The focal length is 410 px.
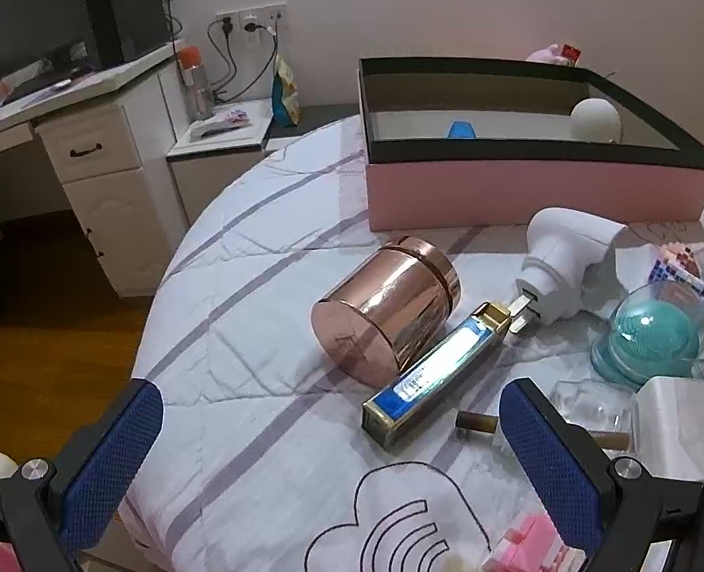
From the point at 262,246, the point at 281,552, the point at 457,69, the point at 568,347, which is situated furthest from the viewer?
the point at 457,69

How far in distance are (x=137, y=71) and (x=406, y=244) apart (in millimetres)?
1047

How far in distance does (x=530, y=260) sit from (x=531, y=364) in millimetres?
50

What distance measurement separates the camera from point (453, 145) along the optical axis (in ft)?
0.710

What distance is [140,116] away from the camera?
906mm

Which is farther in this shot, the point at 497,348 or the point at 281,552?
the point at 497,348

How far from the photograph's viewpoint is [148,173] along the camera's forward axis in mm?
964

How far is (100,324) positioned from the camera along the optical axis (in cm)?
116.0

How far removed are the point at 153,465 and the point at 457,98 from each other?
1.393 feet

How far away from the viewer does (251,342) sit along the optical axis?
0.186 m

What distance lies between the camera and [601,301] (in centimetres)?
18.0

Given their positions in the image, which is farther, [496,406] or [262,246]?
[262,246]

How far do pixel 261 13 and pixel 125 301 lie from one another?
1.081 meters

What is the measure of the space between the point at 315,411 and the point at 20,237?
228.8 cm

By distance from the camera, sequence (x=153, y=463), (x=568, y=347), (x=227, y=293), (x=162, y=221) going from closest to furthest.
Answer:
(x=153, y=463), (x=568, y=347), (x=227, y=293), (x=162, y=221)

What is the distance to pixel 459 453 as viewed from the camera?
142mm

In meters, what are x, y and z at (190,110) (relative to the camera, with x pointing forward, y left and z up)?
(1.200, 0.538, 0.588)

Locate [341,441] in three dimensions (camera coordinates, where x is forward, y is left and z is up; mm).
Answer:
(149, 4, -60)

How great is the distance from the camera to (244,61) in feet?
3.975

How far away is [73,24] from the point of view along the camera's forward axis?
907 mm

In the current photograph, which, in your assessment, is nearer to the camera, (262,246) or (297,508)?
(297,508)

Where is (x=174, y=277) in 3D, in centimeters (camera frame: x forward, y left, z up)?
(22.9, 10.7, 0.4)

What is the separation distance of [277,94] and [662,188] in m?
1.148
